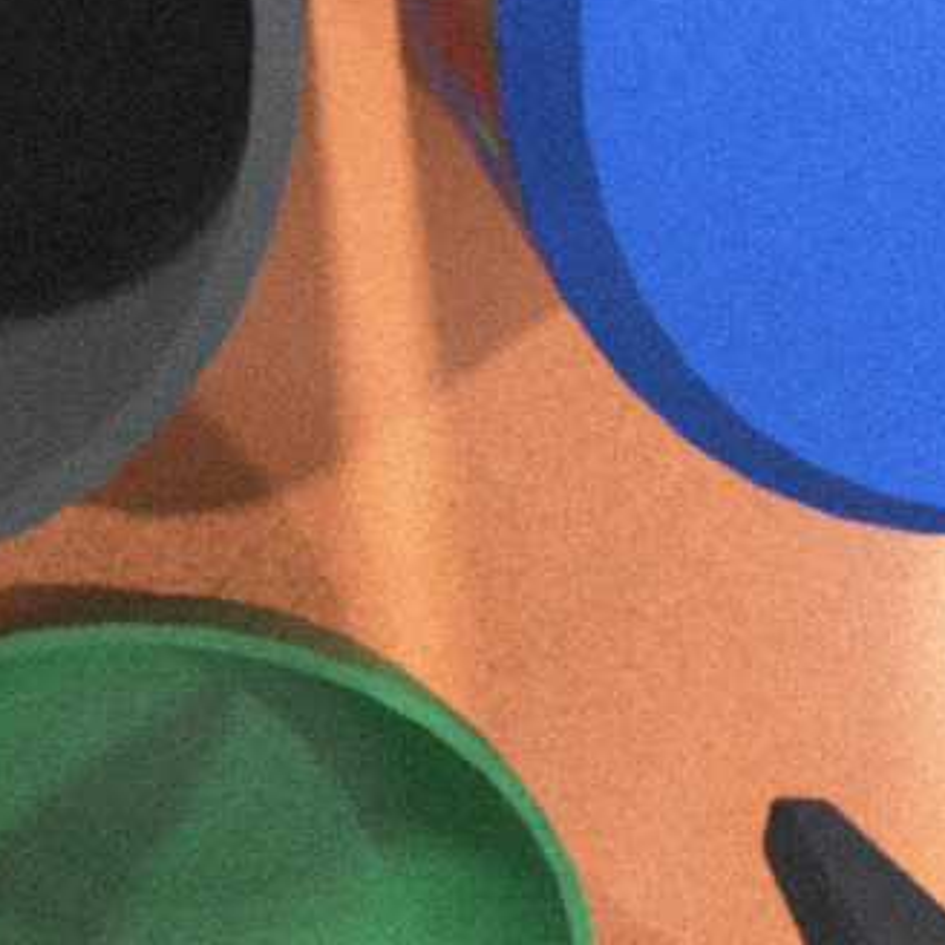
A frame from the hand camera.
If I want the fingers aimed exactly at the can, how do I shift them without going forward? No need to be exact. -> Right 4 cm, up 6 cm
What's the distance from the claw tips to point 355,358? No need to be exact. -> Around 10 cm
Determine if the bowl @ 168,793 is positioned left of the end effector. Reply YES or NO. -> YES
